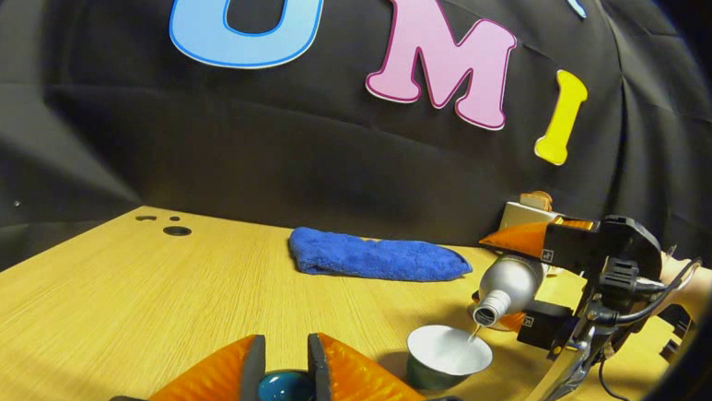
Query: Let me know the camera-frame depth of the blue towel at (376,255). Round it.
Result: 49cm.
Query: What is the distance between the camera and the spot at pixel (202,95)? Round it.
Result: 45cm.
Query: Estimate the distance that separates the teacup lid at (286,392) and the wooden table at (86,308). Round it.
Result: 23cm.
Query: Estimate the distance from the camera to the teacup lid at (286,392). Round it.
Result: 9cm.
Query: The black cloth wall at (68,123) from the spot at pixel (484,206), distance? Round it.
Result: 100cm.
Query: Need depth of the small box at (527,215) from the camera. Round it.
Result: 66cm.
